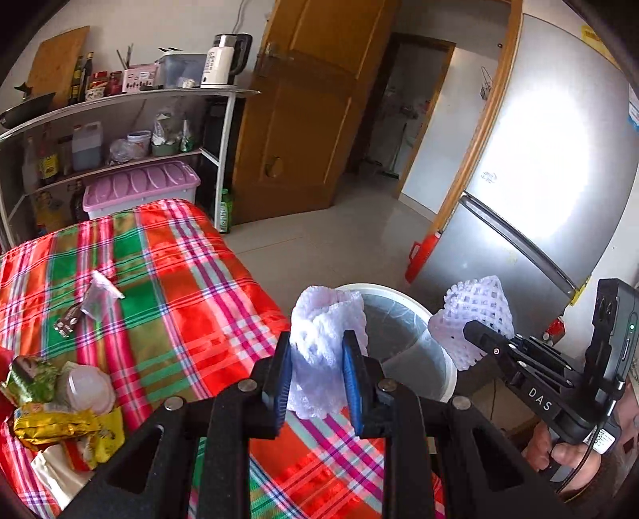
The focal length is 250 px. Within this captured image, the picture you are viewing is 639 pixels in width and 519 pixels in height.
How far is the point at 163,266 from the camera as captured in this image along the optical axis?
0.260 m

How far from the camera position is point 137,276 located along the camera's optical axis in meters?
0.235

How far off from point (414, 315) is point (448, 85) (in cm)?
250.2

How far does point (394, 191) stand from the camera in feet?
8.228

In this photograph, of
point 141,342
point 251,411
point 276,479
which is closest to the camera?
point 251,411

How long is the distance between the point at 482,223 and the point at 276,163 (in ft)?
3.364

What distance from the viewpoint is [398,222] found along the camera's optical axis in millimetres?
1989

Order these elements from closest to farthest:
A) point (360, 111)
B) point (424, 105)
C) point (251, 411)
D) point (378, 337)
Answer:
point (251, 411) < point (378, 337) < point (360, 111) < point (424, 105)

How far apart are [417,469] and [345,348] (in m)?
0.065

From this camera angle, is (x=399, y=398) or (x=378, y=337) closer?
(x=399, y=398)

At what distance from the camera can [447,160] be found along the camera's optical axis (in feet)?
6.404

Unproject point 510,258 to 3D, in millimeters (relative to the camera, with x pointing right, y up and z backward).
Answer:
(554, 47, -538)

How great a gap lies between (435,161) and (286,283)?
2.005 meters

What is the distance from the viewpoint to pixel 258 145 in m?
1.058

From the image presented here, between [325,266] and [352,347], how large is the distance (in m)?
1.137

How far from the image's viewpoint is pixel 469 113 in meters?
1.585

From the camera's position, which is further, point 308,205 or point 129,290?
point 308,205

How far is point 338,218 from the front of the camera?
1.679 m

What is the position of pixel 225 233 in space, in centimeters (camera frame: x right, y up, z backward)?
(-46.3, 21.2, -118.4)

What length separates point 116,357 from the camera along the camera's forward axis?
6.30 inches

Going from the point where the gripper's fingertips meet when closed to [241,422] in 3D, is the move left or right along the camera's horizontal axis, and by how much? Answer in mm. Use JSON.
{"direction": "left", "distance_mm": 21}

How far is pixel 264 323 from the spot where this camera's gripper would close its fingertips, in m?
0.126

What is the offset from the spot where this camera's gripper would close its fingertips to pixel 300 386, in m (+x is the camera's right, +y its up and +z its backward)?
(-0.007, -0.017, 0.024)

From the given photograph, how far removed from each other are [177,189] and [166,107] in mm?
382

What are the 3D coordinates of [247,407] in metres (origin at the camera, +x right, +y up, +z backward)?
(-0.022, -0.042, -0.067)

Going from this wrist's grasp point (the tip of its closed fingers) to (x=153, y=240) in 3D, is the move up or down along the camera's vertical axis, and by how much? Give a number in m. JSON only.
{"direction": "up", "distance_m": 0.083}

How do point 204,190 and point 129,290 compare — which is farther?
point 204,190
